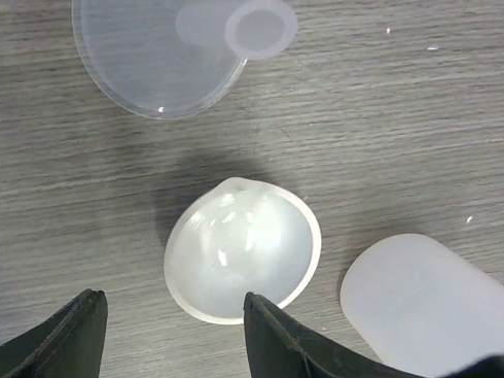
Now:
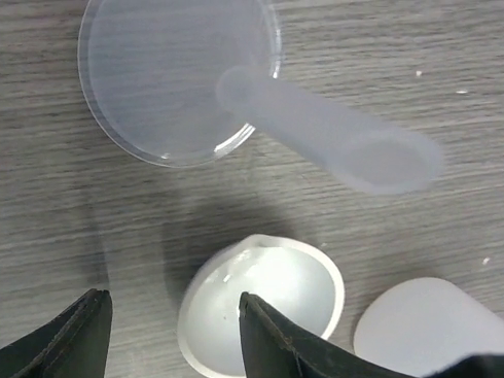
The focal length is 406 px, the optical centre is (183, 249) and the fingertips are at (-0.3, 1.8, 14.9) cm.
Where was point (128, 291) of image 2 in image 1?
[122, 238]
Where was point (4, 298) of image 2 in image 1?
[12, 241]
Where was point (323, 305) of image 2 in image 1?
[302, 255]
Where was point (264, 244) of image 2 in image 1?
[243, 188]
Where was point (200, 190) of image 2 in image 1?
[185, 141]
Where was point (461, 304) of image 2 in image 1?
[447, 262]
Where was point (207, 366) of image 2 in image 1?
[195, 306]
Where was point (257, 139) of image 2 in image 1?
[237, 93]
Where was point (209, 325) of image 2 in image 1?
[196, 269]
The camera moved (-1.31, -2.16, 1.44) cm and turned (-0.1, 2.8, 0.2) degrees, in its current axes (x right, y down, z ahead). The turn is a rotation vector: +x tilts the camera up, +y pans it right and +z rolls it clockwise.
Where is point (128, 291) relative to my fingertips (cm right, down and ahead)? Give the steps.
Match in image 1: (122, 238)
Lens distortion: small
With the camera's turn undone = (122, 238) rotated by (0.1, -2.8, -0.2) degrees = (102, 237)
Disparity in y = 237 − 291 = -54 px
Pixels from centre = 237 − 249 = -12 px
Depth = (focal length × move down − pixels from centre × move ahead) ÷ disparity = (406 × (-2.16) − (-12) × 1.44) ÷ (-54) = (-876.96 − (-17.28)) ÷ (-54) = -859.68 ÷ (-54) = 15.9 cm
Right of the camera = (x − centre x) × depth ÷ focal length = (128 − 183) × 15.9 ÷ 406 = -2.2 cm
Down from the camera = (y − centre y) × depth ÷ focal length = (291 − 249) × 15.9 ÷ 406 = 1.6 cm
From the fingertips = (right, down, depth) − fingertips = (-2.2, 1.6, 15.9) − (-0.3, 1.8, 14.9) = (-1.9, -0.2, 1.0) cm
Would the fingertips close on that exact spot? maybe
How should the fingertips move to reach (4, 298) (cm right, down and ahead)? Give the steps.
Match in image 1: (12, 241)
Lens distortion: small
With the camera's turn undone = (12, 241) rotated by (0.1, -2.8, -0.2) degrees = (-12, 241)
Disparity in y = 241 − 298 = -57 px
Pixels from centre = 241 − 249 = -8 px
Depth = (focal length × move down − pixels from centre × move ahead) ÷ disparity = (406 × (-2.16) − (-8) × 1.44) ÷ (-57) = (-876.96 − (-11.52)) ÷ (-57) = -865.44 ÷ (-57) = 15.2 cm
Right of the camera = (x − centre x) × depth ÷ focal length = (4 − 183) × 15.2 ÷ 406 = -6.7 cm
Down from the camera = (y − centre y) × depth ÷ focal length = (298 − 249) × 15.2 ÷ 406 = 1.8 cm
From the fingertips = (right, down, depth) − fingertips = (-6.7, 1.8, 15.2) − (-0.3, 1.8, 14.9) = (-6.4, 0.0, 0.3) cm
Would the fingertips close on that exact spot? no
